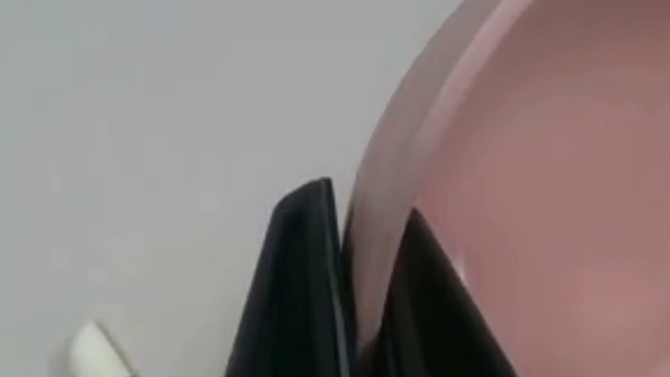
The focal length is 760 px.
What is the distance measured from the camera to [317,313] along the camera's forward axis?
0.088 meters

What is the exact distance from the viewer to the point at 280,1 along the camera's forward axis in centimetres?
49.5

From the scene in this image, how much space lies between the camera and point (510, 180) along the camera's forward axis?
0.137 metres

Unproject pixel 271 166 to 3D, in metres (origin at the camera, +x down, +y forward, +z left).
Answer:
(-0.011, 0.405, 0.035)

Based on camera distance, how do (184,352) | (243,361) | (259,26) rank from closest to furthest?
(243,361) → (184,352) → (259,26)

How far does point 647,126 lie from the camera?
146 millimetres

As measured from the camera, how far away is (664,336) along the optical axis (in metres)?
0.156

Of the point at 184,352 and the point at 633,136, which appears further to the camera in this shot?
the point at 184,352

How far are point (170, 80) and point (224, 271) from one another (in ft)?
0.441

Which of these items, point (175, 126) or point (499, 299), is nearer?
point (499, 299)

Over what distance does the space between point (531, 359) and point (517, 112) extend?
0.047m

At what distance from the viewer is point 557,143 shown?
5.50 inches

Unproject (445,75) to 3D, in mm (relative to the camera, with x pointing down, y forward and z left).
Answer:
(-13, 93, -13)

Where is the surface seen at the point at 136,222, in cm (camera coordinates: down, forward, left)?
(1.7, 36.9, 9.8)

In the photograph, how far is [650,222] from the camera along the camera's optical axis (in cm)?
15.2

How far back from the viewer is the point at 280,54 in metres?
0.464

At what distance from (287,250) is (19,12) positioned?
0.410 metres

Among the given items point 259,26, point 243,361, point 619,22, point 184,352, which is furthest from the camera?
point 259,26

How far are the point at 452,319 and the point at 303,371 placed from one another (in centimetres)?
1.9

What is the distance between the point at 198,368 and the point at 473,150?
227 mm

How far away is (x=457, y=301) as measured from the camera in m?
0.090

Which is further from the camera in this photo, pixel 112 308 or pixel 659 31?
pixel 112 308
